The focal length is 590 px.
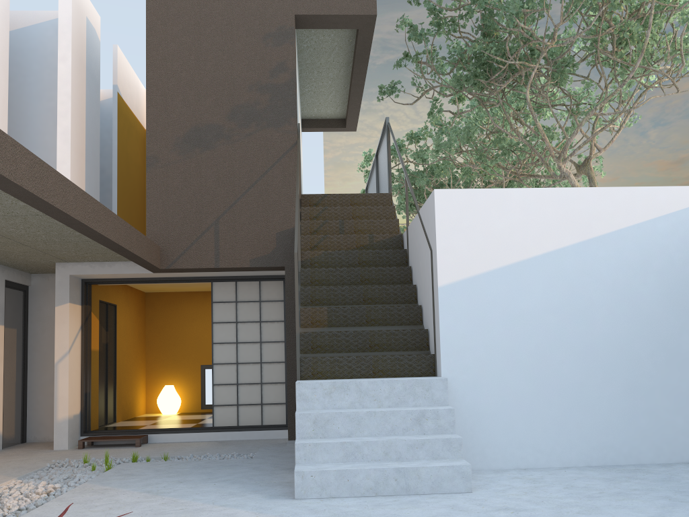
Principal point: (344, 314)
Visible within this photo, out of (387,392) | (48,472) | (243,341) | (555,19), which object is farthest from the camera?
(555,19)

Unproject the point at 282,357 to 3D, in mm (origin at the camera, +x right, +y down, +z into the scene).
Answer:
(-782, 539, 7542)

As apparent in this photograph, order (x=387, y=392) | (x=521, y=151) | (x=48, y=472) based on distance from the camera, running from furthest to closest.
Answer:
(x=521, y=151)
(x=48, y=472)
(x=387, y=392)

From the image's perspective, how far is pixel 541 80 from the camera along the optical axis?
8326 millimetres

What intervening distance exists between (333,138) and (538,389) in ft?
53.6

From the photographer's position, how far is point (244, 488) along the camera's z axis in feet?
13.8

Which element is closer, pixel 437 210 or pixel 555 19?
pixel 437 210

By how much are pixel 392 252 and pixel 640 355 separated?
2.54 meters

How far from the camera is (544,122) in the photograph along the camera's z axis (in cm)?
1832

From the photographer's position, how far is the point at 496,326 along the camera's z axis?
15.6ft

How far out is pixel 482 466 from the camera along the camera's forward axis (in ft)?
15.3

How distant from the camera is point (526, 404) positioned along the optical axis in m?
4.71

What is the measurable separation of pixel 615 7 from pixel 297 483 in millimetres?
6243

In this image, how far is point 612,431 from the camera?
4725 millimetres

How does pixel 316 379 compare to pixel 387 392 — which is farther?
pixel 316 379

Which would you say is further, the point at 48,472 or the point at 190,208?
the point at 190,208

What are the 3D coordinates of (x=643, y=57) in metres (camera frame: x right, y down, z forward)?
(3.21, -2.76, 6.39)

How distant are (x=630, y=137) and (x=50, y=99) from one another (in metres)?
15.6

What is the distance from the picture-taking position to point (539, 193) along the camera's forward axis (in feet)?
15.9

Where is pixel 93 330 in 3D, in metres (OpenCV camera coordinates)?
(-3.27, 0.20, 7.74)

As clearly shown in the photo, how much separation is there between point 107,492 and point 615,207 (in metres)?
4.49

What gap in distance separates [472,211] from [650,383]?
1989 mm

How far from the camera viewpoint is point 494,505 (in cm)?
352
